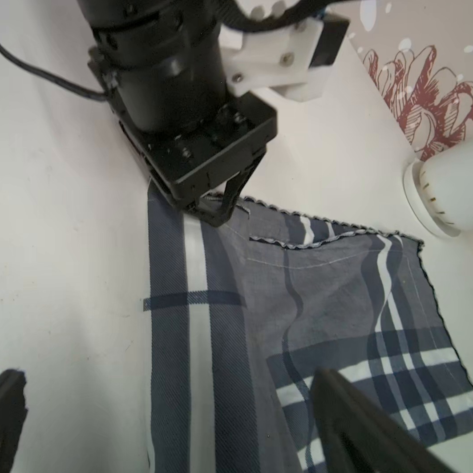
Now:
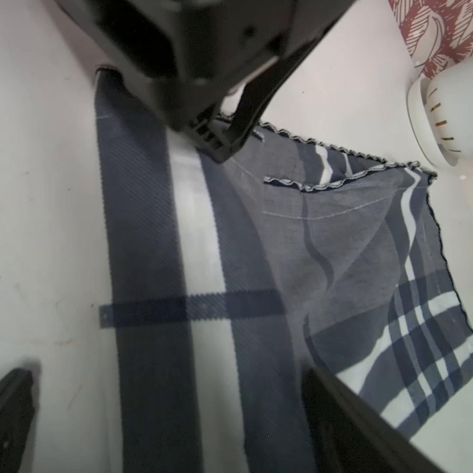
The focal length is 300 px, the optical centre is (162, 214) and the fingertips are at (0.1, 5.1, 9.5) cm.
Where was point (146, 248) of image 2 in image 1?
[169, 267]
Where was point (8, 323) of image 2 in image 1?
[100, 301]
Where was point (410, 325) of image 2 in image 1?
[395, 367]
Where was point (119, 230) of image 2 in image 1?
[155, 258]
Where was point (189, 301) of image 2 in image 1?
[189, 294]
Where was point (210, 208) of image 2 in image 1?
[203, 248]
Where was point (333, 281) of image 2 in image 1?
[304, 311]
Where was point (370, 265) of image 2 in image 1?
[344, 307]
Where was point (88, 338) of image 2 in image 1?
[137, 316]
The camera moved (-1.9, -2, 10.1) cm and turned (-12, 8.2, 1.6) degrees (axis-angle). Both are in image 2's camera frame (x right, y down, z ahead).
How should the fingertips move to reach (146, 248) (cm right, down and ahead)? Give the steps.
Same point in image 1: (169, 267)
Lens distortion: small, but non-square pixels can throw off triangulation
Depth by eye ≈ 11.5 cm
Right of the camera = (x - centre x) · depth / focal length = (146 - 162) · 11.5 / 300 = -0.6 cm
Down from the camera = (y - centre y) · depth / focal length = (248 - 214) · 11.5 / 300 = 1.3 cm
Offset = (right, down, depth) - fingertips = (-0.6, 1.3, 11.5) - (0.1, 5.1, 9.5) = (-0.7, -3.8, 2.0) cm
Would closing now pinch that exact spot? no
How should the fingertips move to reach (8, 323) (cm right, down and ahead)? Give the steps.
Same point in image 1: (100, 301)
Lens distortion: small
Without the rotation = (100, 301) rotated by (12, -8.2, -1.6) degrees = (58, 240)
Parallax in y = 240 - 323 = -83 px
Pixels from centre = 240 - 214 = 26 px
Depth = (focal length · move down - pixels from centre · move ahead) / parallax = (300 · (-2) - 26 · 10.1) / (-83) = (-600 - 262.6) / (-83) = -862.6 / (-83) = 10.4 cm
Right of the camera ≈ -5.4 cm
Down from the camera ≈ 3.5 cm
Offset = (right, down, depth) - fingertips = (-5.4, 3.5, 10.4) - (0.1, 5.1, 9.5) = (-5.5, -1.6, 0.9) cm
Would closing now pinch that exact spot? no
